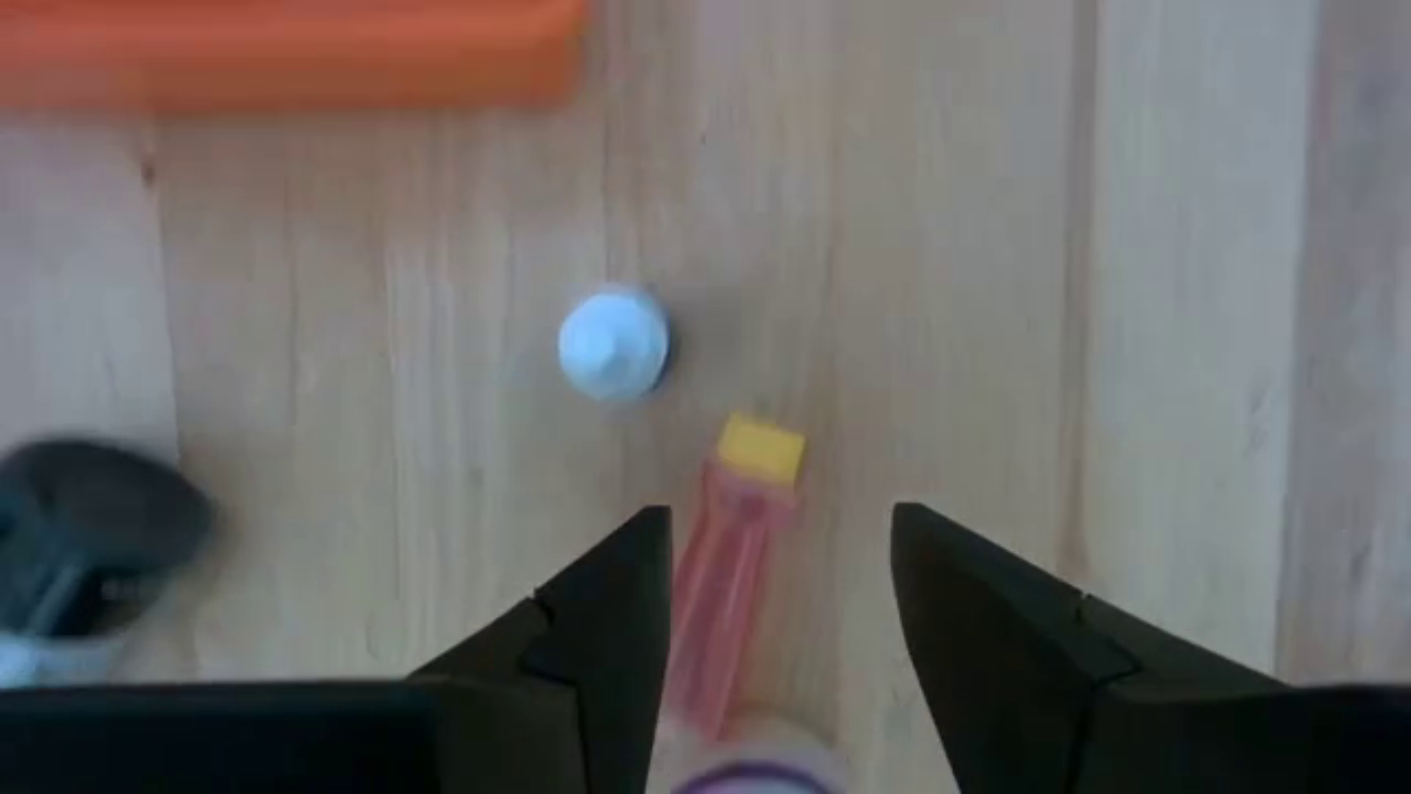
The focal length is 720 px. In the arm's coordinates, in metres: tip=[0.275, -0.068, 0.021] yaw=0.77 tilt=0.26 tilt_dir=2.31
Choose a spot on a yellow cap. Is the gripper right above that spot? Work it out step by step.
Yellow cap: pixel (761, 451)
Spot straight below the gripper: (764, 493)
Offset right in the image ≈ -0.001 m
Offset up in the image ≈ 0.008 m
Image right, in the arm's axes = (cos(yaw), sin(yaw)) = (cos(0.77), sin(0.77)) = (0.718, 0.696)
Image up, in the arm's axes = (-sin(yaw), cos(yaw)) = (-0.696, 0.718)
Move = offset right × image right + offset up × image up = -0.001 × (0.718, 0.696) + 0.008 × (-0.696, 0.718) = (-0.006, 0.005) m
Target = tip + move = (0.275, -0.068) + (-0.006, 0.005) = (0.269, -0.063) m
Distance to move = √((-0.006)² + 0.005²) = 0.008 m
Lined up (within 0.02 m)? 0.008 < 0.02, so yes
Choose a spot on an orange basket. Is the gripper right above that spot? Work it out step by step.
Orange basket: pixel (148, 73)
Spot straight below the gripper: (764, 493)
Offset right in the image ≈ -0.114 m
Offset up in the image ≈ 0.078 m
Image right, in the arm's axes = (cos(yaw), sin(yaw)) = (cos(0.77), sin(0.77)) = (0.718, 0.696)
Image up, in the arm's axes = (-sin(yaw), cos(yaw)) = (-0.696, 0.718)
Move = offset right × image right + offset up × image up = -0.114 × (0.718, 0.696) + 0.078 × (-0.696, 0.718) = (-0.136, -0.023) m
Target = tip + move = (0.275, -0.068) + (-0.136, -0.023) = (0.139, -0.091) m
Distance to move = √((-0.136)² + (-0.023)²) = 0.138 m
Lined up (within 0.02 m)? 0.138 ≥ 0.02, so no
